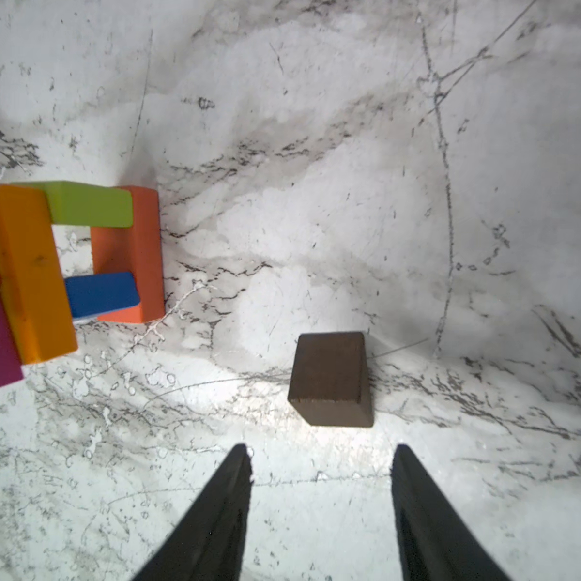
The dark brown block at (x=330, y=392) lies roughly 3 cm from the fingertips.
